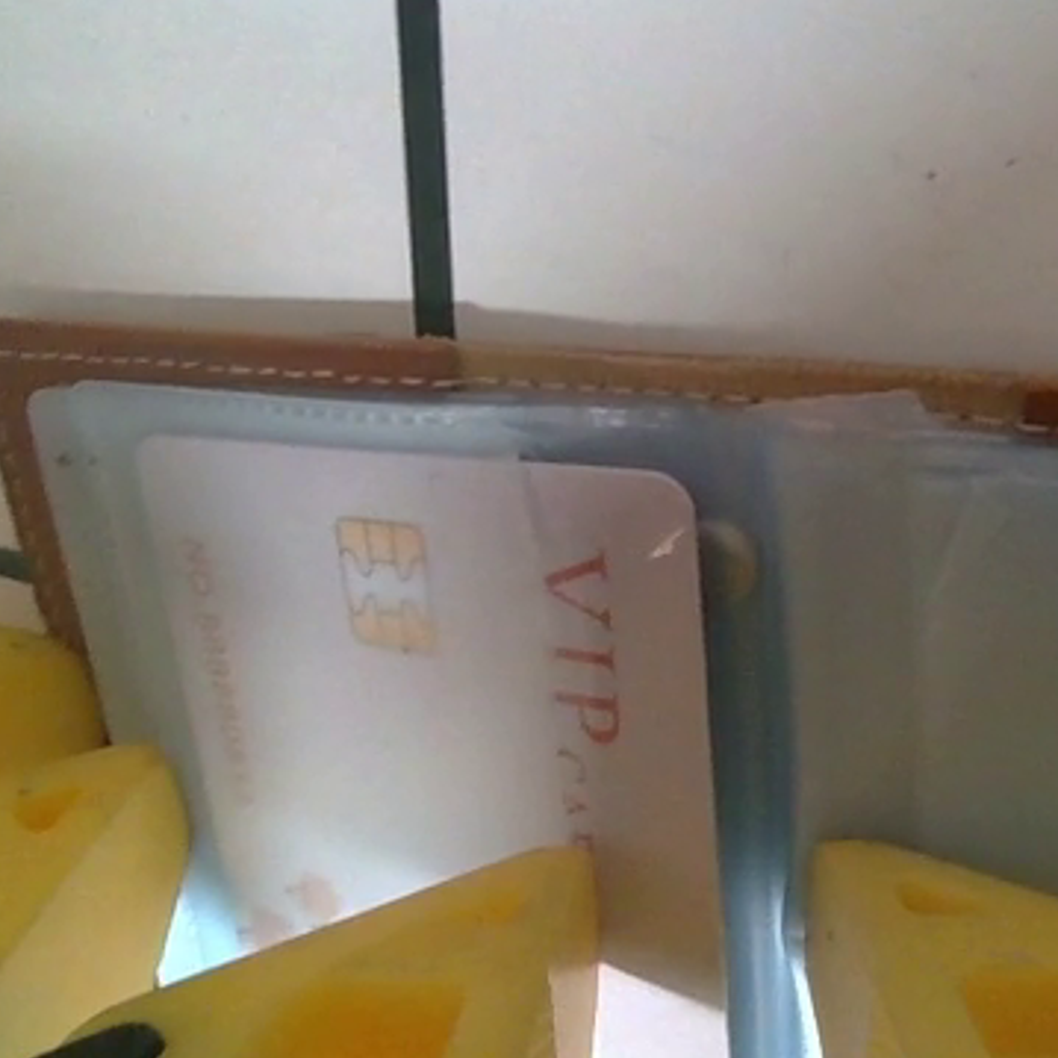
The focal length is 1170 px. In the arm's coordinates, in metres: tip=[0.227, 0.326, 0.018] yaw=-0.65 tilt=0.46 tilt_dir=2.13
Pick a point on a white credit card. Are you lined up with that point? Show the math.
White credit card: pixel (437, 655)
Going straight down, the gripper lands at: (708, 904)
Error right in the image ≈ -0.022 m
Error up in the image ≈ 0.019 m
Image right, in the arm's axes = (cos(yaw), sin(yaw)) = (cos(-0.65), sin(-0.65)) = (0.796, -0.605)
Image up, in the arm's axes = (-sin(yaw), cos(yaw)) = (0.605, 0.796)
Move = error right · image right + error up · image up = -0.022 · (0.796, -0.605) + 0.019 · (0.605, 0.796) = (-0.006, 0.028) m
Goal = tip + move = (0.227, 0.326) + (-0.006, 0.028) = (0.221, 0.354) m
Length of the move = √((-0.006)² + 0.028²) = 0.029 m
Lined up (within 0.02 m)? 0.029 ≥ 0.02, so no
